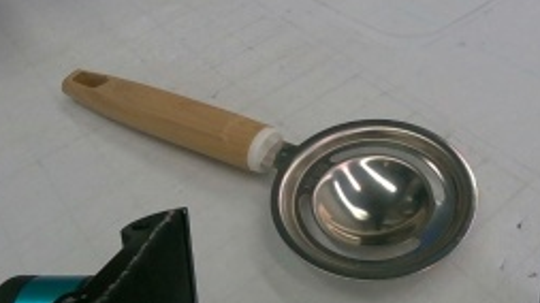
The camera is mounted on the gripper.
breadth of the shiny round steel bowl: 7 cm
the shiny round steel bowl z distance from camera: 17 cm
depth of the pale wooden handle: 18 cm
